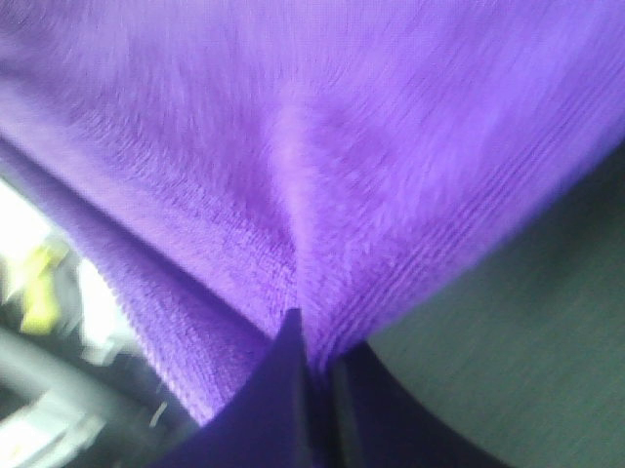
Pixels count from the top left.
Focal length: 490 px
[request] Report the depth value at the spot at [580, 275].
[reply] approx. 16.0 cm
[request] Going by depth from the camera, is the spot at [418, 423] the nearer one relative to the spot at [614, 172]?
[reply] yes
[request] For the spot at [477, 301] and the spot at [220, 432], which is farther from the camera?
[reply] the spot at [477, 301]
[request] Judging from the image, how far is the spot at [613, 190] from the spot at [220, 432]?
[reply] approx. 13.6 cm
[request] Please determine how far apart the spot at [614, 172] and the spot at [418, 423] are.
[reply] approx. 11.4 cm
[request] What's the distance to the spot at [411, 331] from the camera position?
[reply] approx. 20.5 cm
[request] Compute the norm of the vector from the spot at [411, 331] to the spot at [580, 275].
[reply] approx. 7.1 cm
